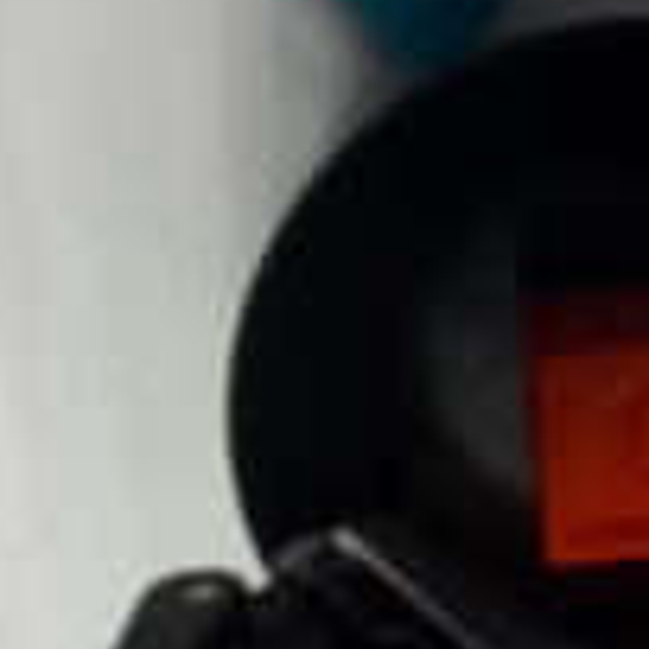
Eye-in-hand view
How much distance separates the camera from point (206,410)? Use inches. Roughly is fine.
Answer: 9 in
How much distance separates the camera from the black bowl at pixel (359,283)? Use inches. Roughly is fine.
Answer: 8 in
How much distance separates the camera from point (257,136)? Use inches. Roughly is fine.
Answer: 9 in
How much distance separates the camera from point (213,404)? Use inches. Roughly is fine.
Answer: 9 in
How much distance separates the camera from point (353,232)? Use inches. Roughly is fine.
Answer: 7 in
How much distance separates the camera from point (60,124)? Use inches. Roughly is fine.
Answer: 9 in
